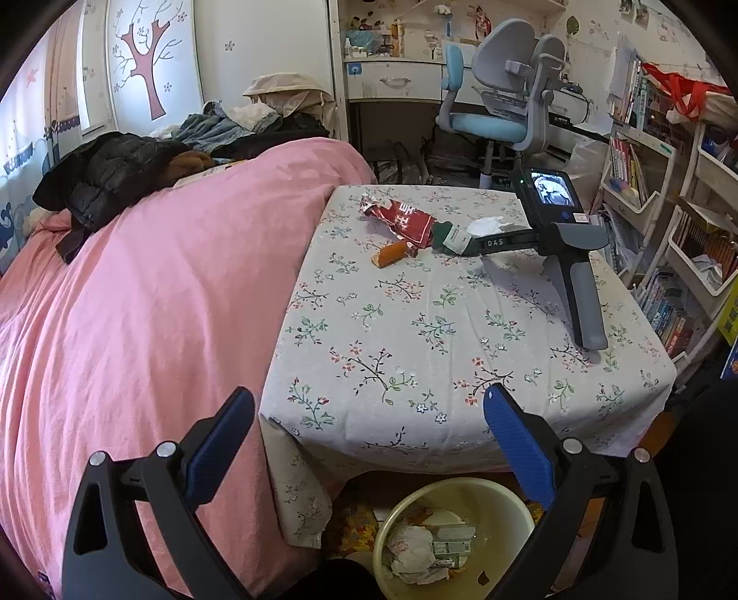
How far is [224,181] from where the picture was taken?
506 mm

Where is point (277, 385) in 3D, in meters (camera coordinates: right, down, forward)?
(-0.080, 0.066, 0.235)

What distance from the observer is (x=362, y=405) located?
220mm

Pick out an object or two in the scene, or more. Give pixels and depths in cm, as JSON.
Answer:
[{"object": "pink cover", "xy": [138, 300], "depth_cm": 25.3}, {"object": "blue-grey desk chair", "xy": [502, 106], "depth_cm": 71.2}, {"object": "yellow bin", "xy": [497, 503], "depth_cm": 30.9}, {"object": "tissue", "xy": [488, 226], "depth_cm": 38.3}, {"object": "wrapper", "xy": [405, 222], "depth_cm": 41.7}]

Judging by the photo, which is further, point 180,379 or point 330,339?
point 330,339

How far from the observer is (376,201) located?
1.348ft

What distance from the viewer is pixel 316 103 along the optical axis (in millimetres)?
871

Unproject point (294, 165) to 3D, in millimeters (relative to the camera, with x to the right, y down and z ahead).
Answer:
(-165, -320, 556)

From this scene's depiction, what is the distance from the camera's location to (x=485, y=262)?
0.365 meters

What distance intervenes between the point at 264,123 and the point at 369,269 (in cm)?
79.6

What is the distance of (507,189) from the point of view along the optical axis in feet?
3.948

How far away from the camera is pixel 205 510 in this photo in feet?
0.484

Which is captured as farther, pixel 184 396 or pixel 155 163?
pixel 155 163

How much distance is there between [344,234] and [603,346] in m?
0.375

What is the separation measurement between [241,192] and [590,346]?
1.836 feet

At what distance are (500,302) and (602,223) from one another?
2.961 feet

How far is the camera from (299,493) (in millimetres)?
236

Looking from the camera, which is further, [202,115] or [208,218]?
[202,115]
